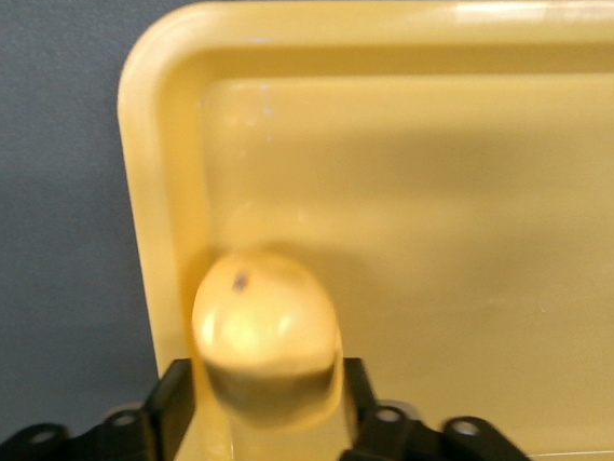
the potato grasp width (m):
0.05
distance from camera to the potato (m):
0.14
